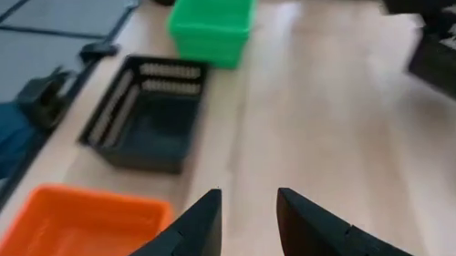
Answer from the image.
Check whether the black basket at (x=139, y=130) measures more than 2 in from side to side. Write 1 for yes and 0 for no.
1
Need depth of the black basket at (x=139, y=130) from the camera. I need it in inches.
Approx. 14.4 in.
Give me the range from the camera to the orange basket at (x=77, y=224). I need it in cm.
Approx. 26.7 cm.
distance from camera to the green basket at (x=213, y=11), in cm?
Approx. 50.5 cm.
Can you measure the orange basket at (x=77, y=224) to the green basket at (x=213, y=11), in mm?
Approx. 405 mm.
